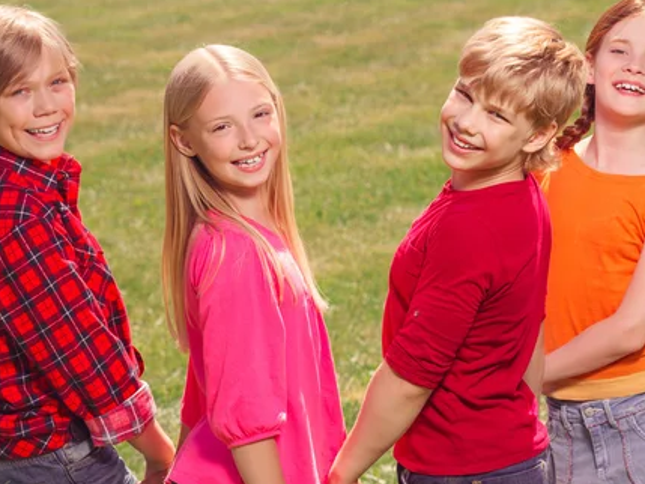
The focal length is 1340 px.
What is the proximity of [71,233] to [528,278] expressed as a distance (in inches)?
44.3

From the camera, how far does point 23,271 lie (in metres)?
3.17

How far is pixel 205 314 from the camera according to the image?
10.2ft

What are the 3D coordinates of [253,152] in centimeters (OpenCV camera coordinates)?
(-17, -22, 329)

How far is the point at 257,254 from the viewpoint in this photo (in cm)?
314

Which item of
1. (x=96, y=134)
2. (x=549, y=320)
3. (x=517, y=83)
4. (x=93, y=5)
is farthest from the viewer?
(x=93, y=5)

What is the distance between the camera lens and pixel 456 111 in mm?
3240

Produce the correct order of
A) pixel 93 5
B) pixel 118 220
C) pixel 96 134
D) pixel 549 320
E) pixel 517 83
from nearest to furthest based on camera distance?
1. pixel 517 83
2. pixel 549 320
3. pixel 118 220
4. pixel 96 134
5. pixel 93 5

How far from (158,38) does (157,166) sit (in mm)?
7361

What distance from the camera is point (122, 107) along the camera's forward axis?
15.9 meters

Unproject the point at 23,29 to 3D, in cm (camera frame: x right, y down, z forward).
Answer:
(-74, -53, 332)

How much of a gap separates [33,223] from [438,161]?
9.23 m

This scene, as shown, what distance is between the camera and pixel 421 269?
3186 millimetres

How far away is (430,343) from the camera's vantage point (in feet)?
10.2

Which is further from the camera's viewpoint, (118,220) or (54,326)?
(118,220)

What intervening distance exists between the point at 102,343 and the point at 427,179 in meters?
8.69

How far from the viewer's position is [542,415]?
21.7 ft

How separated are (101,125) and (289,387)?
39.8 feet

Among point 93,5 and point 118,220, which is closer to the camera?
point 118,220

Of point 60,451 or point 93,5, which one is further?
point 93,5

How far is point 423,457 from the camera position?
10.8ft

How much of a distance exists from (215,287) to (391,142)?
33.7 ft

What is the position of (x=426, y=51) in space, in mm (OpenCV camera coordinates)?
(1421, -2604, 18344)
